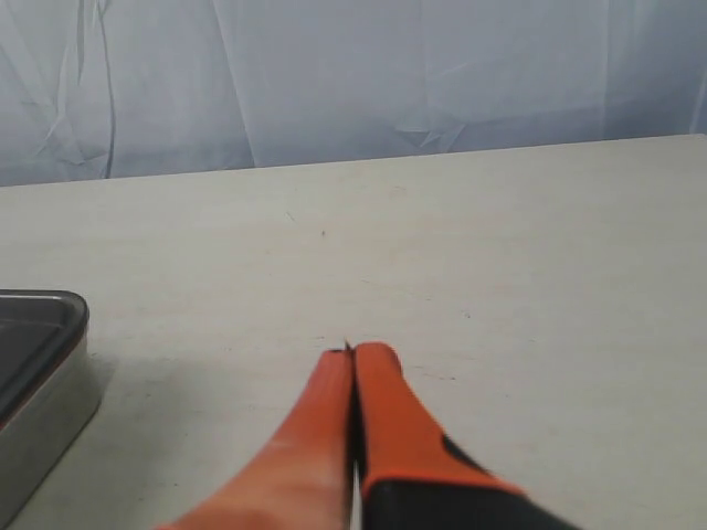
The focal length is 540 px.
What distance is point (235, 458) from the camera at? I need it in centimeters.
32.8 cm
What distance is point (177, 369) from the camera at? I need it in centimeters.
39.9 cm
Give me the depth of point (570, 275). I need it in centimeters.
44.8 cm
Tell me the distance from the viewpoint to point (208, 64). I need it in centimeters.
70.4 cm
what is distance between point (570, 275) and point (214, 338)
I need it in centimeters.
29.0 cm
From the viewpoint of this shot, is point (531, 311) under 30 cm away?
No
